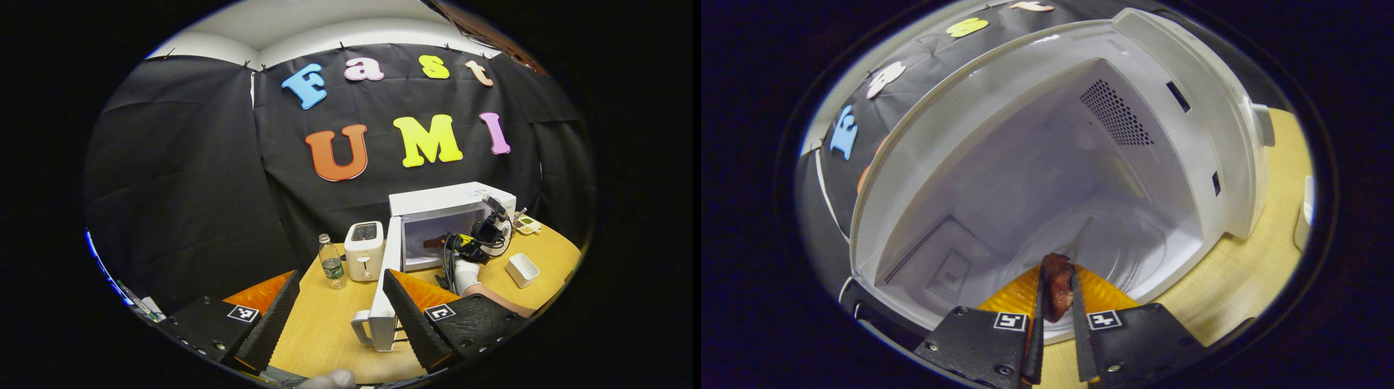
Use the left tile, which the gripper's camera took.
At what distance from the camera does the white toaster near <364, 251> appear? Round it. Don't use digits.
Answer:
eighteen inches
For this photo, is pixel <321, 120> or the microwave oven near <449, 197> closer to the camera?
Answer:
the microwave oven near <449, 197>
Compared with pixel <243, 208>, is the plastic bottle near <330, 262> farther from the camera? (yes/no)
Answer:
no
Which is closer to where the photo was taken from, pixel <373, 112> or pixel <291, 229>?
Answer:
pixel <373, 112>
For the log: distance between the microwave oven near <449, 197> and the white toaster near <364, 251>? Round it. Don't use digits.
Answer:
thirteen inches
